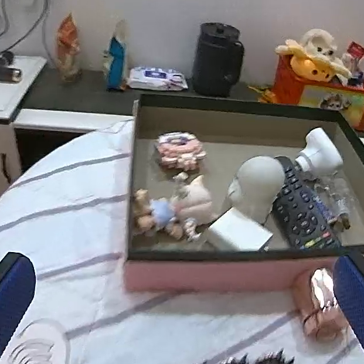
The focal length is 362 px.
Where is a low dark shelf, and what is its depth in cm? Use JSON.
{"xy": [84, 88], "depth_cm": 116.2}
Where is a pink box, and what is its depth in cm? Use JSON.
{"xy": [219, 277], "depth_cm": 28.9}
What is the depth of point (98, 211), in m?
0.36
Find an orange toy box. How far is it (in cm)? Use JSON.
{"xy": [327, 97], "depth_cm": 110.6}
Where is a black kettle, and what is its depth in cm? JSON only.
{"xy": [217, 59], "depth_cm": 112.3}
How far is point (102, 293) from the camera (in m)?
0.29
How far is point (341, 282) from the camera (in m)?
0.10
